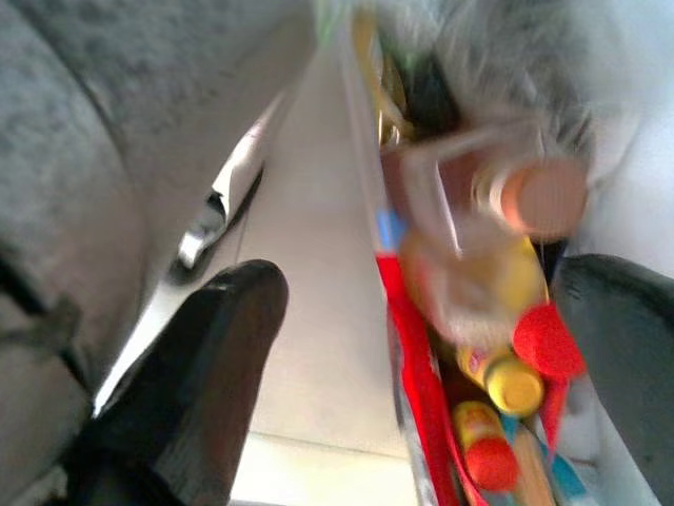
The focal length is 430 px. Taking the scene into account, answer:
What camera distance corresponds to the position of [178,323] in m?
0.07

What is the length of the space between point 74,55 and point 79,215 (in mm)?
23

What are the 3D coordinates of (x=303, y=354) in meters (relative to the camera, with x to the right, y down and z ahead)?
(-0.048, 0.149, 0.586)

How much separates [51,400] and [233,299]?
30 mm

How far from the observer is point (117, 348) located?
0.227 ft

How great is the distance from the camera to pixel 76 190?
0.06 meters

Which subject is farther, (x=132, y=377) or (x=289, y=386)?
(x=289, y=386)

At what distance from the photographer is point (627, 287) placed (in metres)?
0.08

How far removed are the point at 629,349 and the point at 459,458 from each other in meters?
0.23

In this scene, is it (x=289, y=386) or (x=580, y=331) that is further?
(x=289, y=386)

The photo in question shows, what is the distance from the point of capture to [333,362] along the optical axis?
58.3cm

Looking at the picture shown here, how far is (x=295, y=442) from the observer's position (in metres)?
0.59

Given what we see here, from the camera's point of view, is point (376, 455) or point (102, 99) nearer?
point (102, 99)

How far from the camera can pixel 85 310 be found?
0.213ft

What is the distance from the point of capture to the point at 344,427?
59.1 centimetres

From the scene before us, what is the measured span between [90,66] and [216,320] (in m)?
0.04

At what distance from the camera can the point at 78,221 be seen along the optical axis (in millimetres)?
62

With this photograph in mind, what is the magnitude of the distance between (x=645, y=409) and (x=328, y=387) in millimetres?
544

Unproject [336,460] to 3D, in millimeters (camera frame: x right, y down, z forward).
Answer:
(-3, 298, 591)

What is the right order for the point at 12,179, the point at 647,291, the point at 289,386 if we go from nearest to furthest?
the point at 12,179 < the point at 647,291 < the point at 289,386

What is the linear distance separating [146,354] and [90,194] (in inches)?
1.04

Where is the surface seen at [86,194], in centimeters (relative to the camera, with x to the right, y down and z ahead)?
(-3.8, -0.8, 6.3)

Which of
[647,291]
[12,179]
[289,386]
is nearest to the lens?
[12,179]
